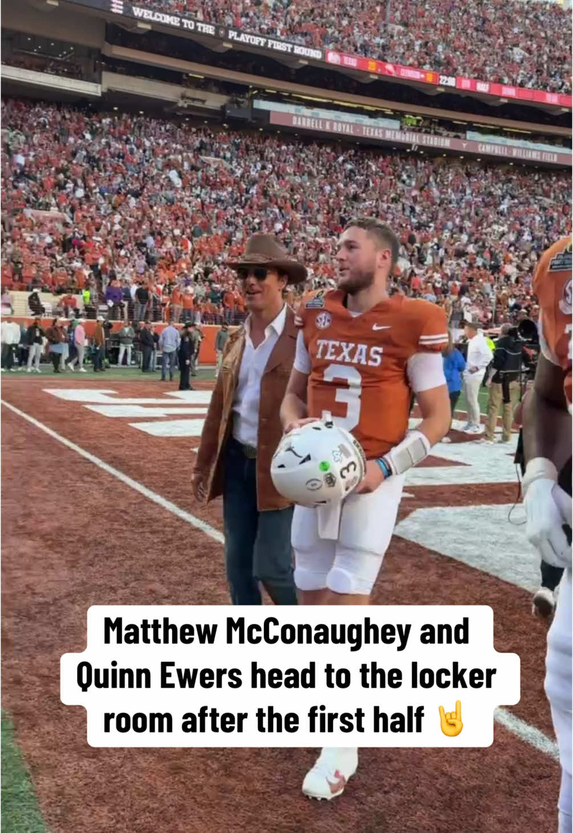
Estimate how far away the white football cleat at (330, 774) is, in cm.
275.0
